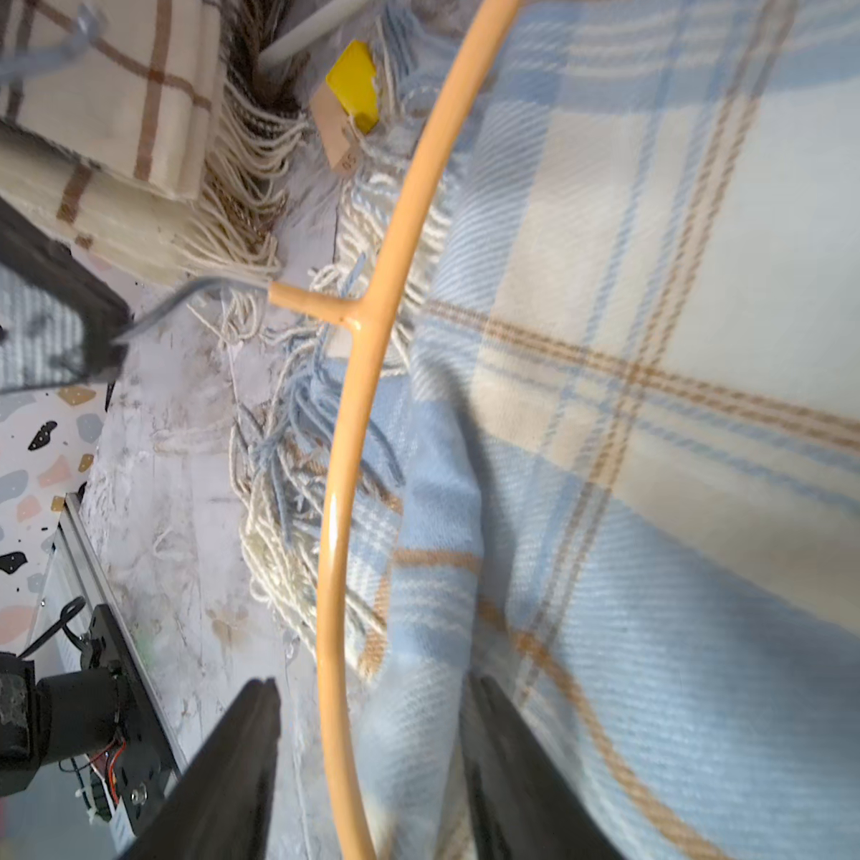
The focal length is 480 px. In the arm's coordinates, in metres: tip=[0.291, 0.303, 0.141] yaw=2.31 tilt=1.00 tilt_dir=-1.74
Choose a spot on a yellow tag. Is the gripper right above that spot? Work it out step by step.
Yellow tag: pixel (350, 79)
Going straight down, the gripper lands at: (540, 658)
Error right in the picture ≈ -0.108 m
Error up in the picture ≈ 0.305 m
Picture right, in the arm's axes = (cos(yaw), sin(yaw)) = (cos(2.31), sin(2.31)) = (-0.674, 0.739)
Picture up, in the arm's axes = (-sin(yaw), cos(yaw)) = (-0.739, -0.674)
Move = error right · picture right + error up · picture up = -0.108 · (-0.674, 0.739) + 0.305 · (-0.739, -0.674) = (-0.153, -0.285) m
Target = tip + move = (0.291, 0.303) + (-0.153, -0.285) = (0.138, 0.018) m
Length of the move = √((-0.153)² + (-0.285)²) = 0.323 m
Lined up (within 0.02 m)? 0.323 ≥ 0.02, so no
